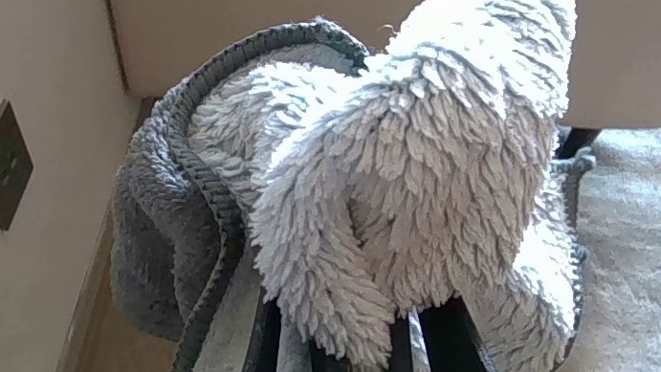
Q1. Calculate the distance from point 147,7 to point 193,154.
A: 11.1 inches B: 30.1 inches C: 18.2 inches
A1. B

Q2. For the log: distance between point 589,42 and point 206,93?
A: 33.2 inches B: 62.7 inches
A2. A

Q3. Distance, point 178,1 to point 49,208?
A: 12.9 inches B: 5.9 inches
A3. A

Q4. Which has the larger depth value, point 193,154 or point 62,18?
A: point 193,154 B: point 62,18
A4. B

